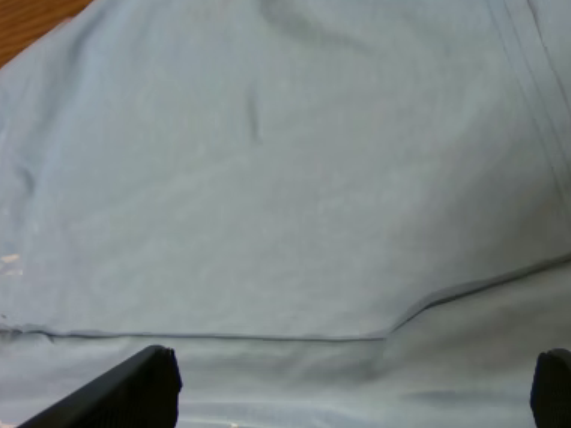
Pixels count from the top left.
Which lies at the greater depth: the spot at column 564, row 182 or the spot at column 0, row 140? Answer in a sentence.
In terms of distance to the camera, between the spot at column 564, row 182 and the spot at column 0, row 140 the larger belongs to the spot at column 0, row 140.

Is the spot at column 550, row 407 nearer the camera than the spot at column 283, row 161 is? Write 1 for yes and 0 for no.
1

Does the spot at column 385, row 263 lie farther from the camera than the spot at column 60, row 328? Write 1 for yes and 0 for no.
0

What distance is the spot at column 305, row 71 from the camera at in cm? Answer in a sentence.
Looking through the camera, the spot at column 305, row 71 is about 25.2 centimetres away.

